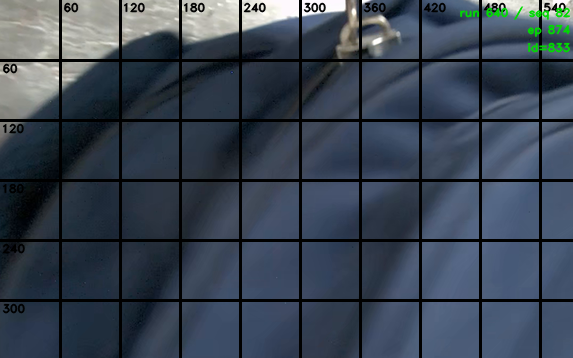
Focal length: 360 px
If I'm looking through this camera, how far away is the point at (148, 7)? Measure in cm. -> About 19.0 cm
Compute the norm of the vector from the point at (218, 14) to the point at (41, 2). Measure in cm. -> About 7.8 cm
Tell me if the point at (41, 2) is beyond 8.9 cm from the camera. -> Yes
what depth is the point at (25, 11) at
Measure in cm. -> About 18.7 cm
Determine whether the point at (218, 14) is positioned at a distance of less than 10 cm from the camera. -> No
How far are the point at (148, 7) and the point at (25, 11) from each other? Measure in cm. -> About 5.2 cm
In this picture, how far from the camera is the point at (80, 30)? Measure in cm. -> About 18.8 cm
